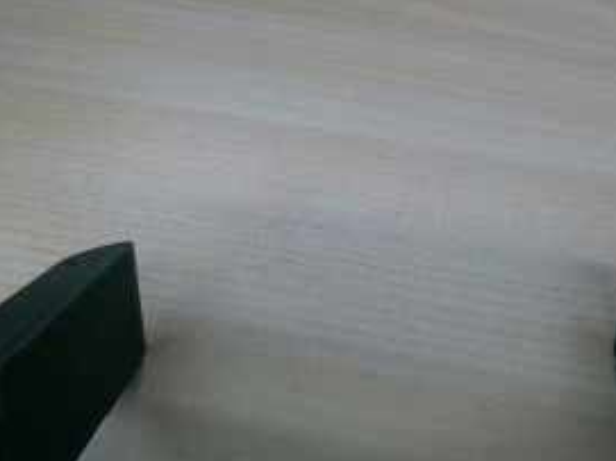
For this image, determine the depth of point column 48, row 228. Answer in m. Roughly 0.154m.
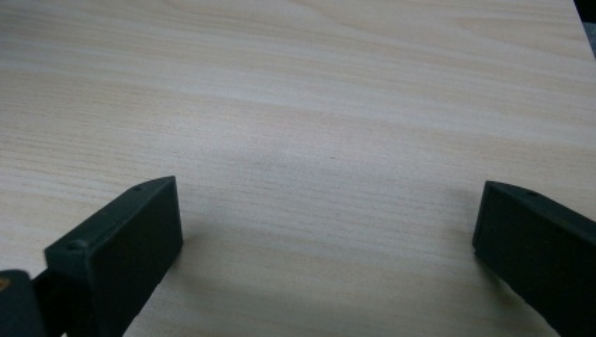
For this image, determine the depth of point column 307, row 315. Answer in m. Roughly 0.121m.
